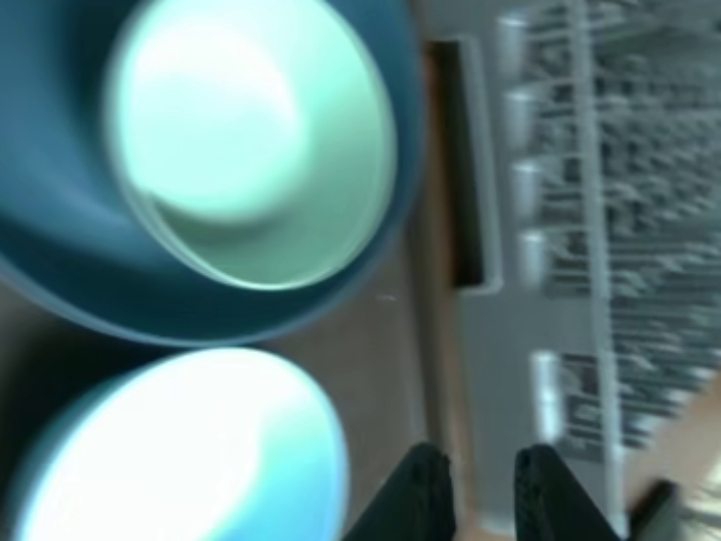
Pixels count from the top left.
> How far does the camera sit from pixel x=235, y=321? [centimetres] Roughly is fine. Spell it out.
Twenty-six centimetres
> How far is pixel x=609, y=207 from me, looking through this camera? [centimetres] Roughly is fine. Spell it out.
Fifty-two centimetres
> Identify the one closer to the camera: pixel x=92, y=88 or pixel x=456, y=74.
Pixel x=92, y=88
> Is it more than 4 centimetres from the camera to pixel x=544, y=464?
Yes
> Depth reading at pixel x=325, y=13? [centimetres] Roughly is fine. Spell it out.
Twenty-eight centimetres
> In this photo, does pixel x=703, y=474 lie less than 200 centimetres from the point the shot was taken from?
Yes
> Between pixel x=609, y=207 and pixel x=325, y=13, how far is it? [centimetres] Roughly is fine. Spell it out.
Thirty-three centimetres
